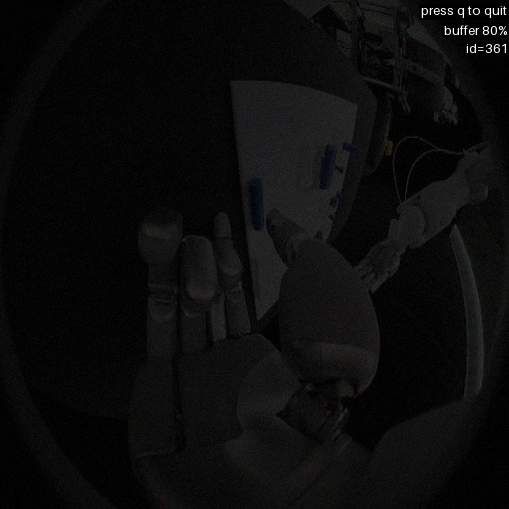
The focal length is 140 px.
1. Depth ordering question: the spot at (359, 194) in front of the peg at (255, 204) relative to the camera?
no
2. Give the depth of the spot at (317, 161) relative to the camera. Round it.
about 21 cm
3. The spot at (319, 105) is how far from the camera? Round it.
about 16 cm
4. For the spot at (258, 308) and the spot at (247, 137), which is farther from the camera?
the spot at (258, 308)
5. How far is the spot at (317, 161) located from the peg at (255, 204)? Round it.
about 14 cm
